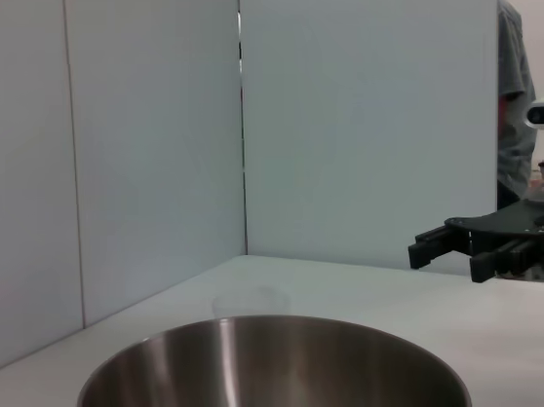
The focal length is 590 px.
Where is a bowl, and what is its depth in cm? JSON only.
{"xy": [282, 364], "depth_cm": 43.7}
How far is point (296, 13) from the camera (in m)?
0.97
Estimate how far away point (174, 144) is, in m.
0.86
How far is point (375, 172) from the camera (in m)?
0.93
